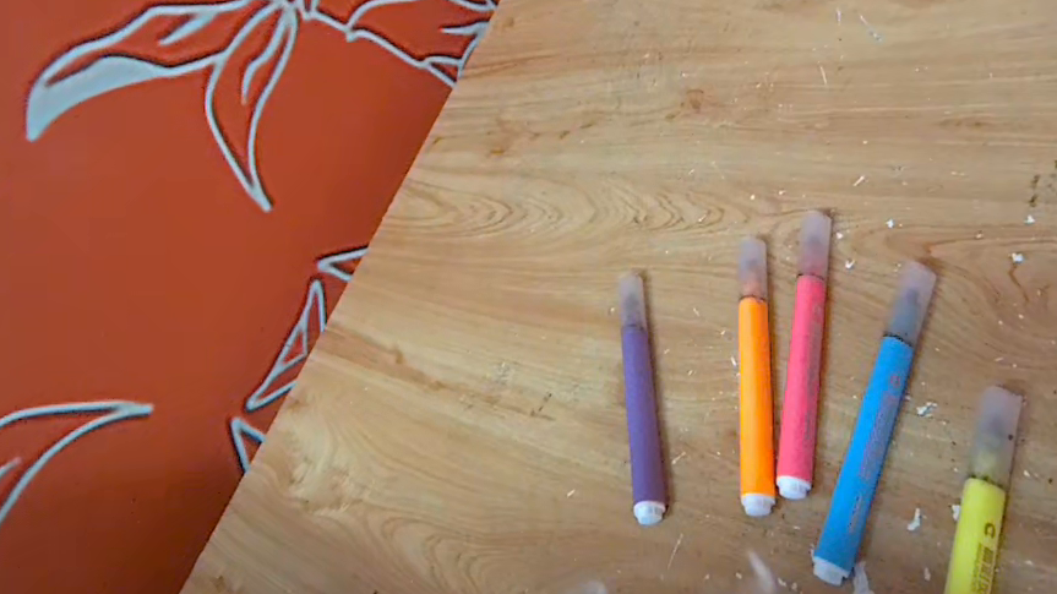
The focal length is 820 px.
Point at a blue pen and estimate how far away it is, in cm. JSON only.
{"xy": [883, 401], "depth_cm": 35.5}
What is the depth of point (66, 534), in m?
0.574
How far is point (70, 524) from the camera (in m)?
0.576
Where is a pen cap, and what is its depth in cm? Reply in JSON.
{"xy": [997, 410], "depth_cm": 32.8}
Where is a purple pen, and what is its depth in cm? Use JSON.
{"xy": [646, 457], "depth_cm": 41.2}
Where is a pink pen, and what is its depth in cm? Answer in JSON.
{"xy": [801, 391], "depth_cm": 37.9}
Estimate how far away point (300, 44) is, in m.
0.693
